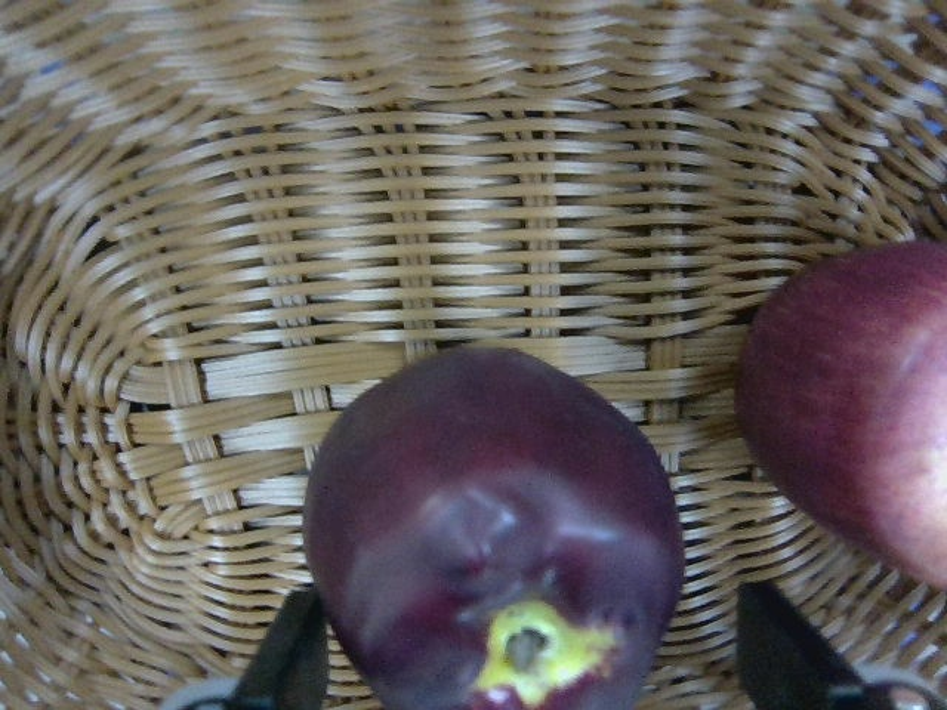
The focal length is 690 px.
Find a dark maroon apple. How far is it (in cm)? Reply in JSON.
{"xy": [497, 519], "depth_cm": 11.1}
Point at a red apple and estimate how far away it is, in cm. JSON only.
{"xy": [858, 401], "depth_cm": 13.9}
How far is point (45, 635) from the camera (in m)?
0.183
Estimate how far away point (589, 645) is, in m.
0.110
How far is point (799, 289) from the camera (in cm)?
16.6
